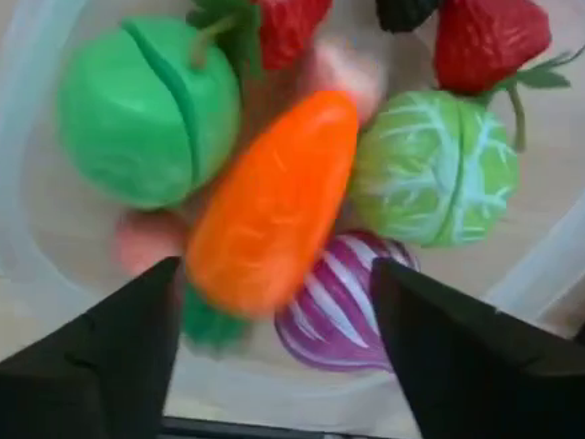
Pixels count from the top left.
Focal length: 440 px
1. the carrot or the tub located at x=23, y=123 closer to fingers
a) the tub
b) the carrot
b) the carrot
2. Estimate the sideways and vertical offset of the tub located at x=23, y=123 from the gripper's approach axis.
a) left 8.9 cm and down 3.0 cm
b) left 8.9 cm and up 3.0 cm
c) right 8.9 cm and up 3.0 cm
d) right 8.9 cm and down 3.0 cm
b) left 8.9 cm and up 3.0 cm
